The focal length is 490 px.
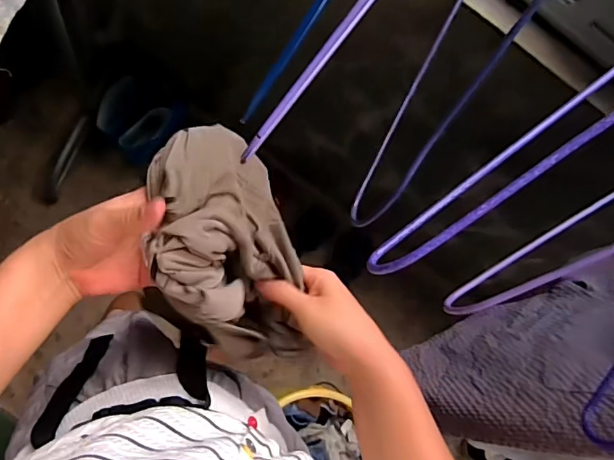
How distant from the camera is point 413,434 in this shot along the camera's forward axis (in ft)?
1.33

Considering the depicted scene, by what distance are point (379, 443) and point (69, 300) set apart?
0.28 metres

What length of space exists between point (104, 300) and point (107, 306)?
0.02 meters

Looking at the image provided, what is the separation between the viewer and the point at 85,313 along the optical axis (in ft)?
4.24

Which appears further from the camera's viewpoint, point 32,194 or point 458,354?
point 32,194

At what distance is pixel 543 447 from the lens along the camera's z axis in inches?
16.27

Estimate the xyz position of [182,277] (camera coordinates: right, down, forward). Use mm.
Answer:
(-90, 35, 341)

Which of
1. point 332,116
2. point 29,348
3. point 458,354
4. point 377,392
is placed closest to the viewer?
point 29,348

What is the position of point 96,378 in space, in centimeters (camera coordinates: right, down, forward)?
(-22.1, 15.7, 47.7)

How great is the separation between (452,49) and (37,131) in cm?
108.5

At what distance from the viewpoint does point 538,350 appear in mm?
533

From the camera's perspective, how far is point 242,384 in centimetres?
53.3

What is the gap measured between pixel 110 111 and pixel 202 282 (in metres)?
1.00

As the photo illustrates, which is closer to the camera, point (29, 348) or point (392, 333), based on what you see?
point (29, 348)

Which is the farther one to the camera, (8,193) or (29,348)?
(8,193)

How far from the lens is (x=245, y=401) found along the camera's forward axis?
1.635 ft

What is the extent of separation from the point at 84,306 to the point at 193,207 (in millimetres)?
1112

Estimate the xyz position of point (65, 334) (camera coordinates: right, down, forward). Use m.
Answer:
(-0.684, 0.296, 1.275)

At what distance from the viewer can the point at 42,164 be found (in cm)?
120.5

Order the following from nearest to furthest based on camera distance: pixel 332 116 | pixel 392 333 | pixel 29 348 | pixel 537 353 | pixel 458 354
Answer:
1. pixel 29 348
2. pixel 537 353
3. pixel 458 354
4. pixel 332 116
5. pixel 392 333

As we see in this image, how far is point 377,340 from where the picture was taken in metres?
0.42

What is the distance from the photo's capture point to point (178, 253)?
1.113ft

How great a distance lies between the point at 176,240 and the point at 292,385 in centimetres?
123.8
